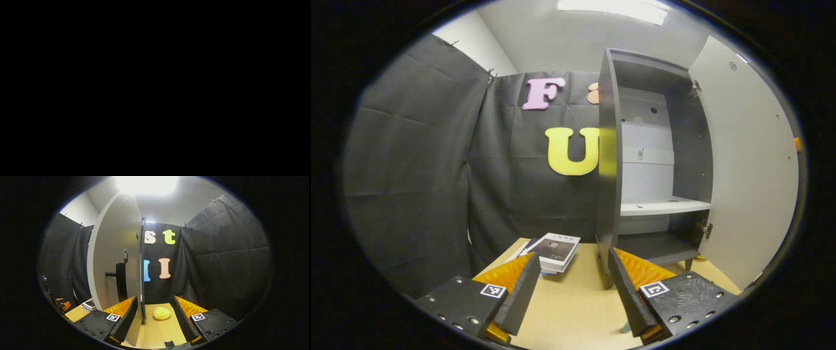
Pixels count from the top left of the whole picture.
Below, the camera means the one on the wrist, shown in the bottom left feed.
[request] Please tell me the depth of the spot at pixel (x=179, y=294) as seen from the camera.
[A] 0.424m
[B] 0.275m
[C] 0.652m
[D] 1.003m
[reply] D
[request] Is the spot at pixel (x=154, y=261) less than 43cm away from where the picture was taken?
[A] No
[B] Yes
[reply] A
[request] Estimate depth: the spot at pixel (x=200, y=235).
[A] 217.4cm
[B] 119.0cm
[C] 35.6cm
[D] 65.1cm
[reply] D
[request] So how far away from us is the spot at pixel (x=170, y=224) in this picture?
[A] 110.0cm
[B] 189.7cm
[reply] A
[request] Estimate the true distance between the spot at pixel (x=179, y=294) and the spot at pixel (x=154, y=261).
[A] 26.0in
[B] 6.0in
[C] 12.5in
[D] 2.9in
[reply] A
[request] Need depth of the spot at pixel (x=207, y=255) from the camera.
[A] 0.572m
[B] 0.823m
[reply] A
